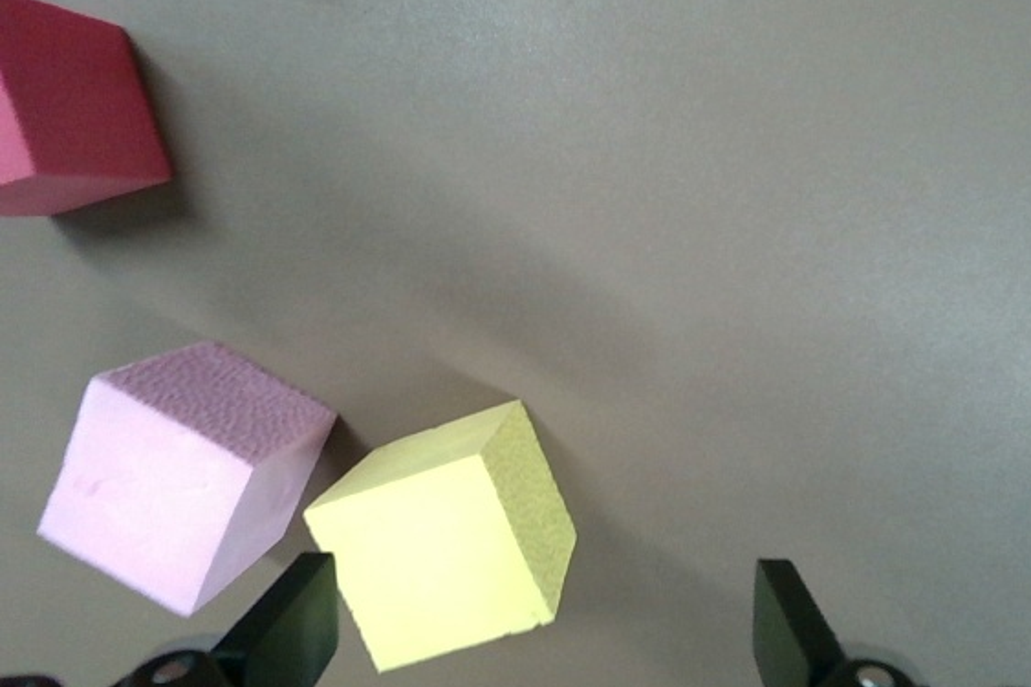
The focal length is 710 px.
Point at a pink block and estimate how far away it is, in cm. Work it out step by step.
Pixel: (193, 451)
Opposite edges: (118, 580), (242, 358)
Size in pixels = sqrt((242 - 118)**2 + (580 - 358)**2) = 254 px
Actual size ~ 8.6 cm
Distance = focal length * actual size / size in pixels = 710 * 8.6 / 254 = 24.0 cm
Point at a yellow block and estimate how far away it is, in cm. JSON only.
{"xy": [445, 528], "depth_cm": 22.0}
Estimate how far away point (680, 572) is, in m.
0.28
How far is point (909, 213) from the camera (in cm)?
24.1
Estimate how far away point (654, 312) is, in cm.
25.9
